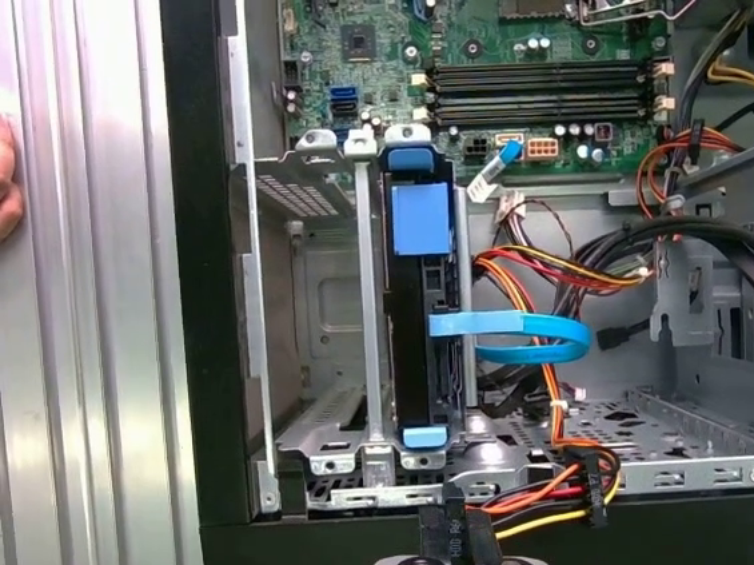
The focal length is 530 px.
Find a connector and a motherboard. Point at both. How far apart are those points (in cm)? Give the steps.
Connector: at (538, 147), depth ≈ 32.5 cm
Motherboard: at (494, 72), depth ≈ 32.7 cm
Offset in the image plane ≈ 5.5 cm
Depth offset = 32.7 - 32.5 = 0.2 cm
Total distance = √(offset in the image plane² + depth offset²) = √(5.5² + 0.2²) = 5.5 cm
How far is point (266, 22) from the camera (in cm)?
30.2
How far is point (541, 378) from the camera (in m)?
0.290
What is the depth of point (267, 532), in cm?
18.8
